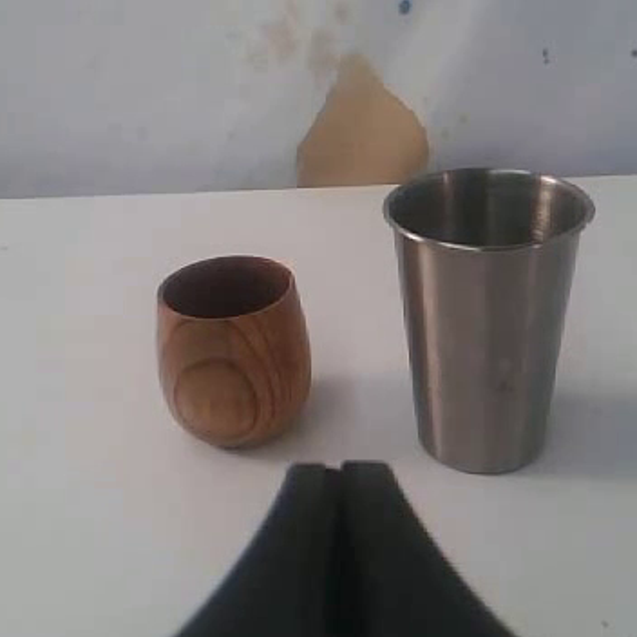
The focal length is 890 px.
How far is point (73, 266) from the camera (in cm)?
60.6
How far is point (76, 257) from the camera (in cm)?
61.7
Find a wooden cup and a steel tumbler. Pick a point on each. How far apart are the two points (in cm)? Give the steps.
Wooden cup: at (232, 351), depth ≈ 38.1 cm
Steel tumbler: at (485, 324), depth ≈ 35.5 cm
Difference in the image plane ≈ 10.5 cm
Depth difference = 38.1 - 35.5 = 2.6 cm
Total distance = √(difference in the image plane² + depth difference²) = √(10.5² + 2.6²) = 10.8 cm
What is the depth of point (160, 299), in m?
0.403
